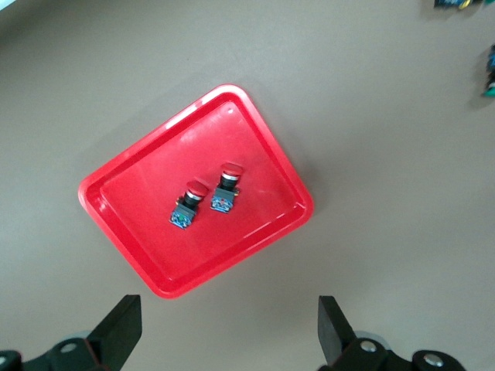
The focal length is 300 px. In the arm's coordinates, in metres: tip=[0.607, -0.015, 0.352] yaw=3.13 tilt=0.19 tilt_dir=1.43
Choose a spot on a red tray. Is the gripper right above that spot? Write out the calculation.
Red tray: pixel (129, 196)
Where the gripper would land: (248, 167)
Error right in the image ≈ -0.210 m
Error up in the image ≈ -0.048 m
Image right, in the arm's axes = (cos(yaw), sin(yaw)) = (cos(3.13), sin(3.13)) = (-1.000, 0.012)
Image up, in the arm's axes = (-sin(yaw), cos(yaw)) = (-0.012, -1.000)
Move = error right × image right + error up × image up = -0.210 × (-1.000, 0.012) + (-0.048) × (-0.012, -1.000) = (0.211, 0.045) m
Target = tip + move = (0.607, -0.015) + (0.211, 0.045) = (0.818, 0.030) m
Length of the move = √(0.211² + 0.045²) = 0.216 m
Lined up (within 0.02 m)? 0.216 ≥ 0.02, so no
